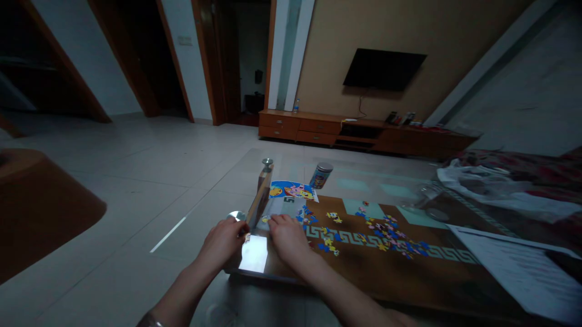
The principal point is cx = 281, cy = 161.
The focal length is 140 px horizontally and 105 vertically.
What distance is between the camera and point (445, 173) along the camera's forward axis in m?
0.640

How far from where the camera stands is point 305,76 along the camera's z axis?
5.367 feet

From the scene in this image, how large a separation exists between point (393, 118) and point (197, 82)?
100.86 inches

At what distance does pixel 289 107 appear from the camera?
5.975 ft

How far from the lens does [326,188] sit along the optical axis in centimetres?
90.0

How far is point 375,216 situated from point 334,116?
168.4 centimetres

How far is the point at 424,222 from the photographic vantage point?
1.384 feet

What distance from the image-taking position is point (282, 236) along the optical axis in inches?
10.70

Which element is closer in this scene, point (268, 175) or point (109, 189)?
point (268, 175)

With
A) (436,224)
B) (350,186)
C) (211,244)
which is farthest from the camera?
(350,186)

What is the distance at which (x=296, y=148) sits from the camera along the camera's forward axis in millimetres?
1794

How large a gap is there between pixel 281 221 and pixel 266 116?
4.912ft

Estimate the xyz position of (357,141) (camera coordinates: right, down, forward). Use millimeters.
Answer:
(850, -299, 1597)

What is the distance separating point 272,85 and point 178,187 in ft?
5.568

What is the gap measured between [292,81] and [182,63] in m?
1.314

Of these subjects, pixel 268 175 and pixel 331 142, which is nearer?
pixel 268 175

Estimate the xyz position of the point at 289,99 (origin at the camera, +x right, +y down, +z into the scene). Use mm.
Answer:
(93, -1024, 1755)

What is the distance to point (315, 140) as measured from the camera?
1.749 meters

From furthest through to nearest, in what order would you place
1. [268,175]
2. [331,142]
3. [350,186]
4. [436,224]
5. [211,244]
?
[331,142]
[350,186]
[268,175]
[436,224]
[211,244]

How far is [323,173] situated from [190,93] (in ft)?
7.603

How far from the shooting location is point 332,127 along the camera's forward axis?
5.243ft

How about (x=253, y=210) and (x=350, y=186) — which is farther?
(x=350, y=186)

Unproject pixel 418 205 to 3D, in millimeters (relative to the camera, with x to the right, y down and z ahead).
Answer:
(454, 195, 469)
